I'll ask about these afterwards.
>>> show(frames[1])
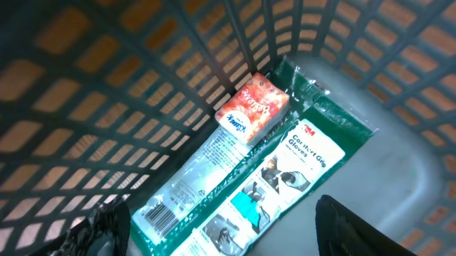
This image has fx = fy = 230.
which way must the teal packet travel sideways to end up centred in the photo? Left.
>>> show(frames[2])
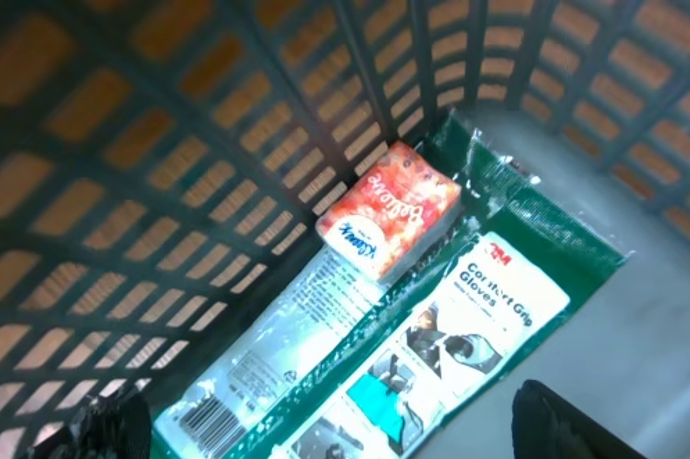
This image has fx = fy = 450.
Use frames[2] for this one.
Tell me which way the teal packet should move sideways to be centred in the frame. Left.
